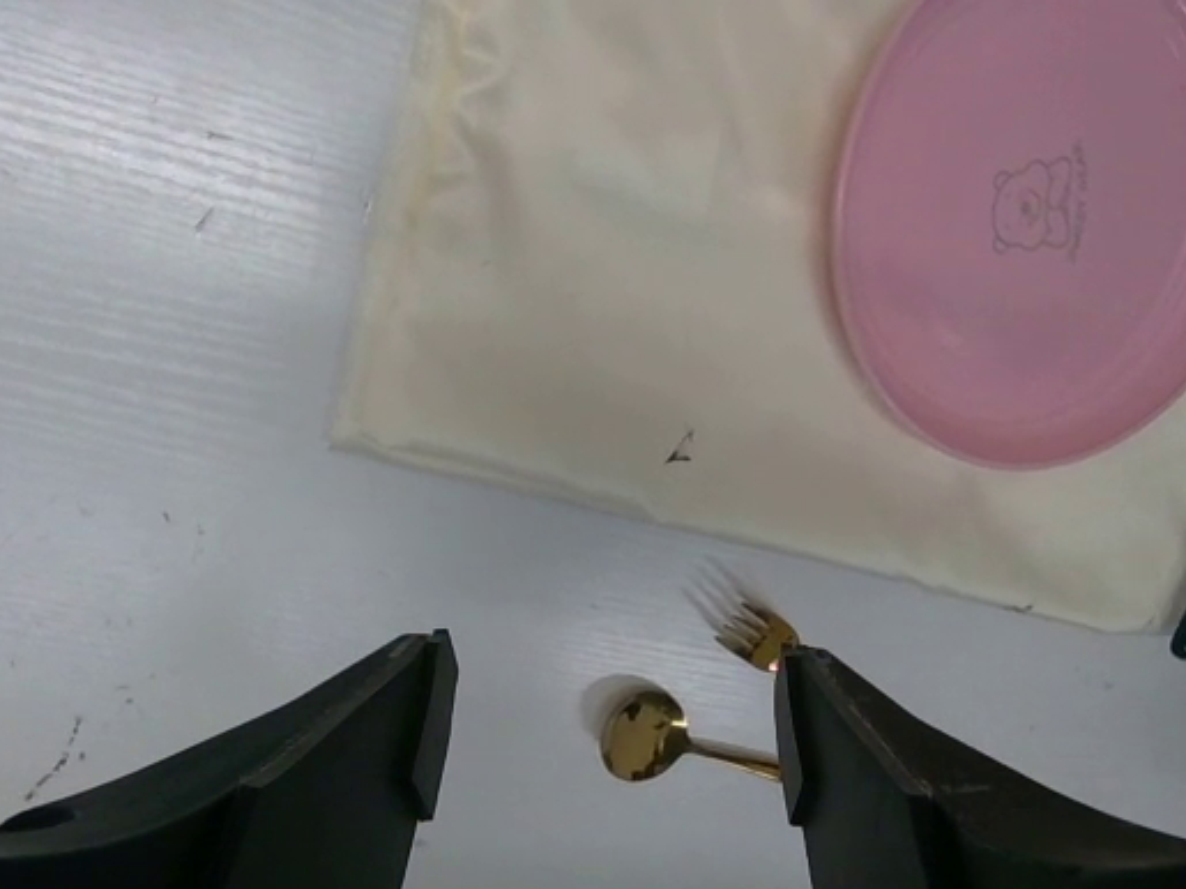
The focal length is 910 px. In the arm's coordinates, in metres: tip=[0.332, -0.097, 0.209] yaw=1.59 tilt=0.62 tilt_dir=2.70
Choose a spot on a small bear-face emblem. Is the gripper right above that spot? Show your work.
Small bear-face emblem: at (1030, 208)
Spot straight below the gripper: (469, 437)
Gap right in the picture ≈ 0.220 m
Gap up in the picture ≈ 0.081 m
Picture right, in the arm's axes = (cos(yaw), sin(yaw)) = (cos(1.59), sin(1.59)) = (-0.019, 1.000)
Picture up, in the arm's axes = (-sin(yaw), cos(yaw)) = (-1.000, -0.019)
Move = gap right × picture right + gap up × picture up = 0.220 × (-0.019, 1.000) + 0.081 × (-1.000, -0.019) = (-0.085, 0.218) m
Goal = tip + move = (0.332, -0.097) + (-0.085, 0.218) = (0.247, 0.121) m
Distance to move = √((-0.085)² + 0.218²) = 0.234 m
Lined up (within 0.02 m)? 0.234 ≥ 0.02, so no
